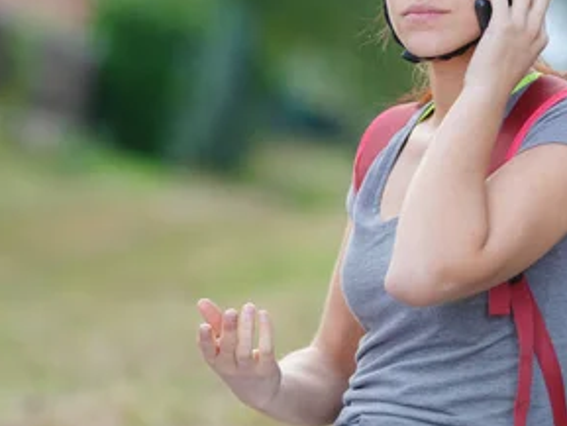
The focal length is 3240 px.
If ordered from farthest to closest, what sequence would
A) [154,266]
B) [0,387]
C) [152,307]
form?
1. [154,266]
2. [152,307]
3. [0,387]

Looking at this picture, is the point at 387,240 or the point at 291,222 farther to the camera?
the point at 291,222

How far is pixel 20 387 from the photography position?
20495 millimetres

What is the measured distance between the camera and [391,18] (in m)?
5.27

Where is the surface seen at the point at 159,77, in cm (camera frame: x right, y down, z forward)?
(-283, -310, 7419)

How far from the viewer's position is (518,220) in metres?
4.65

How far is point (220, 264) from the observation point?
3853 cm

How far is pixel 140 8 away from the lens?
2908 inches

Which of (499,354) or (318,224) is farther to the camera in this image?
(318,224)

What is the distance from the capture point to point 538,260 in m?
4.90

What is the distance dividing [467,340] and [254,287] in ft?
90.1

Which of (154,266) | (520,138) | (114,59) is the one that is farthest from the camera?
(114,59)

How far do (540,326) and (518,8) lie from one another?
1.57 ft

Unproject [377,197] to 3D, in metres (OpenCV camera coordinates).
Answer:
(0.15, -0.03, 5.28)

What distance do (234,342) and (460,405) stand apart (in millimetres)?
720

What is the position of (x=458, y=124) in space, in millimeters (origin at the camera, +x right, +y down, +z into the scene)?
(253, -128, 4703)

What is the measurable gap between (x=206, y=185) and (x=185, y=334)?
44720 mm

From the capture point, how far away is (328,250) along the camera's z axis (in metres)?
39.4

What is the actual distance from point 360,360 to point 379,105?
4.90ft

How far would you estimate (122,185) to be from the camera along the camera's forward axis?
188ft

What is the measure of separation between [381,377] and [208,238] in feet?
135

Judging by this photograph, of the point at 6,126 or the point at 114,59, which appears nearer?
the point at 6,126

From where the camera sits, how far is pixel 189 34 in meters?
74.2
